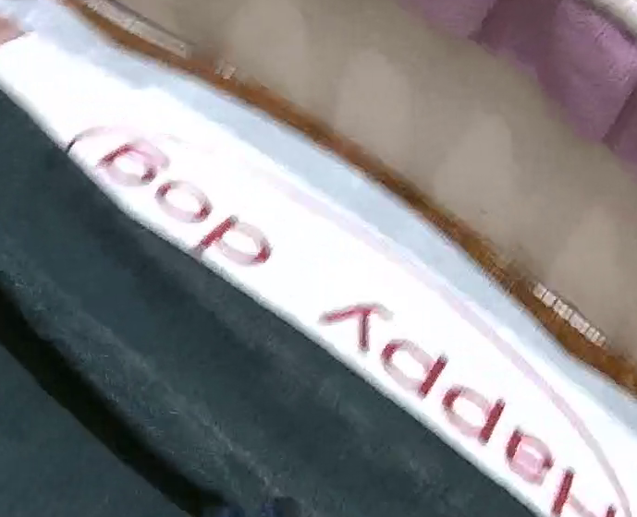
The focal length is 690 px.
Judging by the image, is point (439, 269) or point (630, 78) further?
point (439, 269)

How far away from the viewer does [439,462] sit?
0.693 ft

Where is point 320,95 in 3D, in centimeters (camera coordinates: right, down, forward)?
(0.2, -8.1, 33.5)

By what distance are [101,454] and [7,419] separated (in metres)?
0.03

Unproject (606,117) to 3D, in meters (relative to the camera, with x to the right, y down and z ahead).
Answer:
(0.114, -0.059, 0.254)

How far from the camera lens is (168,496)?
15.8cm

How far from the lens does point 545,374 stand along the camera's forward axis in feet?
0.93

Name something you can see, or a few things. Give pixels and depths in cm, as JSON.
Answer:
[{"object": "purple frill", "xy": [584, 26], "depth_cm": 24.1}]

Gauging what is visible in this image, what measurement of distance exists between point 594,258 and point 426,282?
0.265 feet

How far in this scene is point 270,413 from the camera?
0.651 ft

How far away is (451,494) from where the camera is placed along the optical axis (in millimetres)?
200

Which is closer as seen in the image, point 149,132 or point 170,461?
point 170,461

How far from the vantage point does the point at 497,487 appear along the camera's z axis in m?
0.21

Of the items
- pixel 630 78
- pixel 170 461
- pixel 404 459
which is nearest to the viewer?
pixel 170 461

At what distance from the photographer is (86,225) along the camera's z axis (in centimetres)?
22.1

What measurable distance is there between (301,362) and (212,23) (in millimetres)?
210

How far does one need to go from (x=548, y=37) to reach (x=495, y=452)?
0.531 feet

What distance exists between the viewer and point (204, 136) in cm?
30.8
